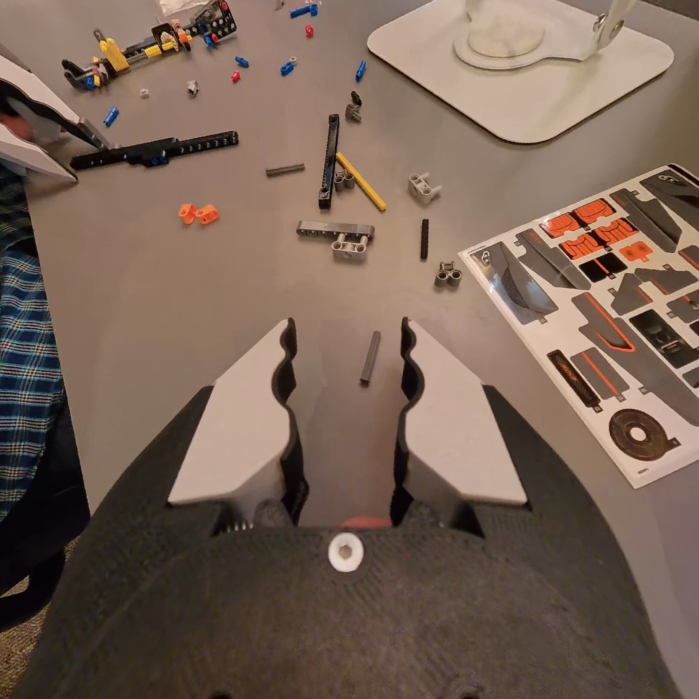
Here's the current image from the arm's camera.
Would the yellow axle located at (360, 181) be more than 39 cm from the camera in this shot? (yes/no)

no

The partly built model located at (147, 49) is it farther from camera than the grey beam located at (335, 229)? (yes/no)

yes

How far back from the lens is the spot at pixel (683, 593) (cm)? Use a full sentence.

From the viewpoint of this photo, the spot at pixel (683, 593) is 11.7 cm away.

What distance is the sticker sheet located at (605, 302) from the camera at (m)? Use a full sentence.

The sticker sheet located at (605, 302) sits 0.167 m from the camera.

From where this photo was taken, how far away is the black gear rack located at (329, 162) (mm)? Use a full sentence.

The camera sees the black gear rack located at (329, 162) at a depth of 228 mm.

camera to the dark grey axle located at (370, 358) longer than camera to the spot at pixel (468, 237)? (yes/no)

no

